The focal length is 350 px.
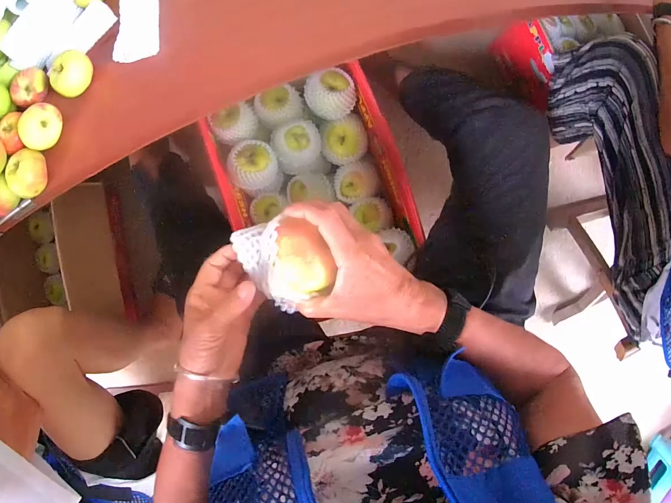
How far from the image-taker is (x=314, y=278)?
295 millimetres

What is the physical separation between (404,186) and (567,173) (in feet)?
1.652

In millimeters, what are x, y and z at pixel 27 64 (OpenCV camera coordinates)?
(-418, -266, 287)

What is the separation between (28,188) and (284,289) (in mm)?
345

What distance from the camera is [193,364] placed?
0.267 metres

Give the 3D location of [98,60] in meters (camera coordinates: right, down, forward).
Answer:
(-0.303, -0.255, 0.328)

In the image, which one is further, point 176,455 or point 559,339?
point 559,339

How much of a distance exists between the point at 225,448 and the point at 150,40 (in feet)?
1.440

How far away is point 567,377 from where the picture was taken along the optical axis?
0.274 meters

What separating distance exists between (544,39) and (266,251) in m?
0.622

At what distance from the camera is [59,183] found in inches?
13.82

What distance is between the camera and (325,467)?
8.21 inches

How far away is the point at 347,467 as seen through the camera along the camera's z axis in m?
0.206

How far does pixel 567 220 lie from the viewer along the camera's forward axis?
70.2 centimetres

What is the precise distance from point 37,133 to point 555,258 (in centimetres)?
101.0

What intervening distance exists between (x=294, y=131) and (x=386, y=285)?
0.311 m

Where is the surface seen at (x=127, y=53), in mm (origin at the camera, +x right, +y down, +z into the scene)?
(-231, -231, 301)

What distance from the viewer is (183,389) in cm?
27.1

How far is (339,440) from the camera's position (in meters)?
0.237

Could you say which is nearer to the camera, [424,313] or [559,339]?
[424,313]
